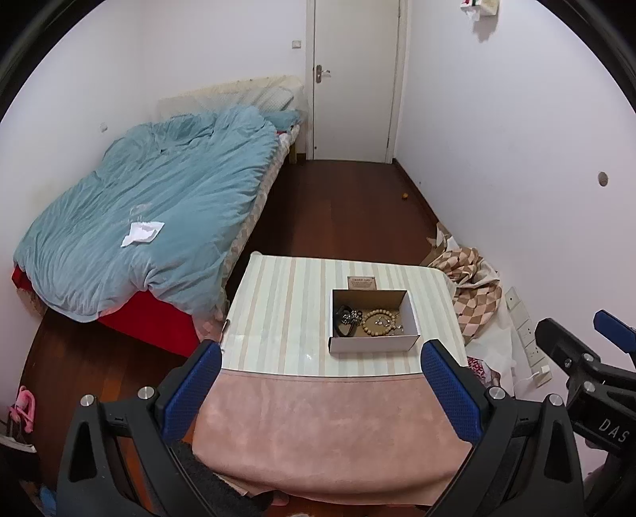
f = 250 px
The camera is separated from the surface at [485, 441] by 4.3 centimeters.
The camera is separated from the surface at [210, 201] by 66.5 centimeters.
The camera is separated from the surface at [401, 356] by 48.5 centimeters.
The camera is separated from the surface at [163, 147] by 141.0 centimeters.
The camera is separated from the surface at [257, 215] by 91.5 centimeters.
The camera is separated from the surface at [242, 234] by 79.7 centimeters.
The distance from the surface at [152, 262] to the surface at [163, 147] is 154.2 centimeters.
